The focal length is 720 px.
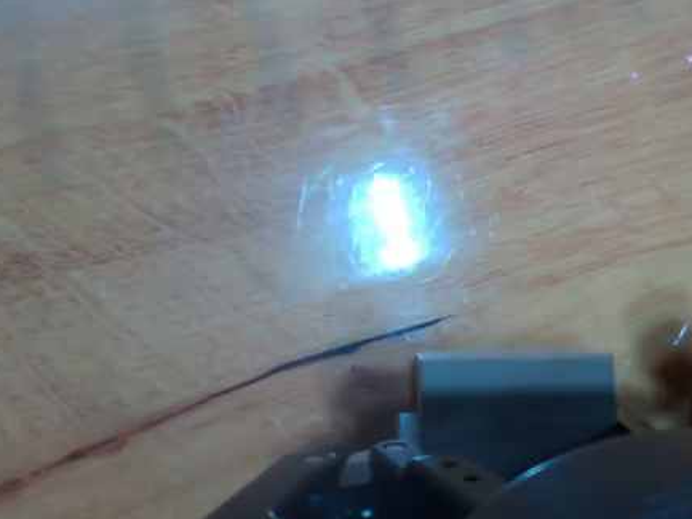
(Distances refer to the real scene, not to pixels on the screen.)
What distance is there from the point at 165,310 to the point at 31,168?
0.07 metres

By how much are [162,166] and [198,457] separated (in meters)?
0.11

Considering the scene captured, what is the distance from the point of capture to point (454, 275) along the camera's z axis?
0.882 ft

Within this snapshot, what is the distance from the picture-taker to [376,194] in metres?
0.27

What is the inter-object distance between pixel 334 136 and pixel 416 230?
4.7cm

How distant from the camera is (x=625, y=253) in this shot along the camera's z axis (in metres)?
0.27

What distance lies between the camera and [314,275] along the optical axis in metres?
0.27

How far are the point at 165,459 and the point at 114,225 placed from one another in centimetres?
8.8

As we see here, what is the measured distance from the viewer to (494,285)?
0.879 feet

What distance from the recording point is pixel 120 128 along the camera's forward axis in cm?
27.7

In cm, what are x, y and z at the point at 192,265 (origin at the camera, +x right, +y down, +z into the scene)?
(-5.7, 0.2, 27.3)

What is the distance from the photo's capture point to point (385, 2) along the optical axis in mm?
276

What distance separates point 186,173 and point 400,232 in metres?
0.08

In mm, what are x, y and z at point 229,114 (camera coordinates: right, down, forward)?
(-44, -55, 276)

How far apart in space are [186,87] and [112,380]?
0.11m

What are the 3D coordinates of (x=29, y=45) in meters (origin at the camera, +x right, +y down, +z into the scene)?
(-0.119, -0.080, 0.280)

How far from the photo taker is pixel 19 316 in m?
0.27

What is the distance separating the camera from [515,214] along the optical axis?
269 millimetres
